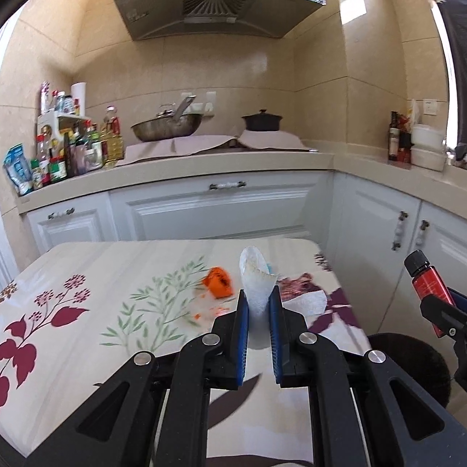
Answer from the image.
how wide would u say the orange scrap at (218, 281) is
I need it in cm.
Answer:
4.7 cm
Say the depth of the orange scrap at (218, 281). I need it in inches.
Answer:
12.2 in
